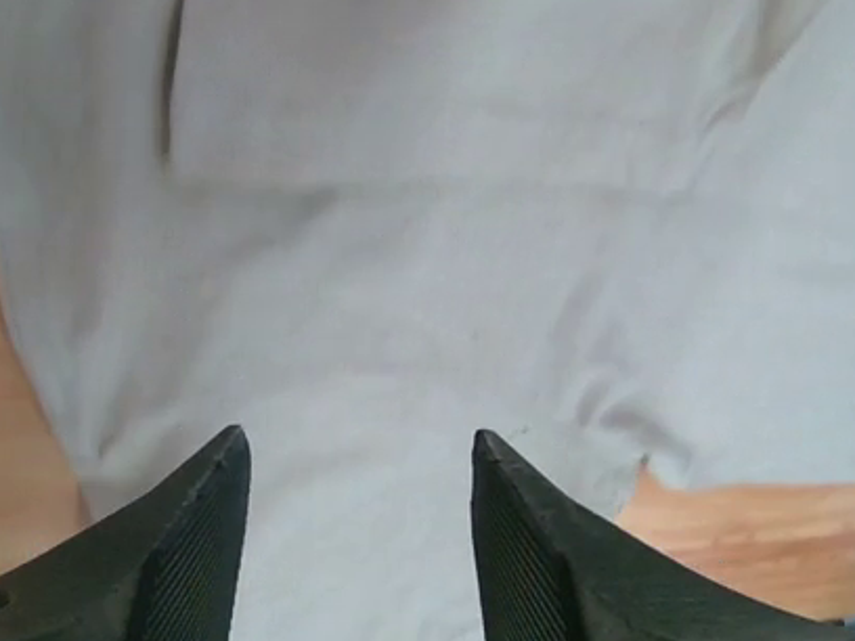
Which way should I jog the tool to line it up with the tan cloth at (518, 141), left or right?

right

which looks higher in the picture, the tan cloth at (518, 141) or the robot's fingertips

the tan cloth at (518, 141)

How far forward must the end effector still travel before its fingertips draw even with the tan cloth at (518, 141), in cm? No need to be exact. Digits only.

11

